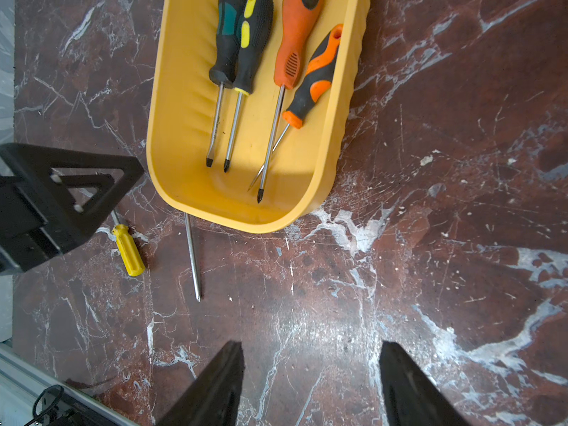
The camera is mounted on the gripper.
If a person looks straight into the lens, is the green-handled screwdriver located at (222,73) on their right side relative to the small yellow-handled screwdriver located at (127,247)? no
Which would survive longer if the image were gradually cropped from the right: the small yellow-handled screwdriver located at (127,247) or the green-handled screwdriver located at (222,73)? the small yellow-handled screwdriver
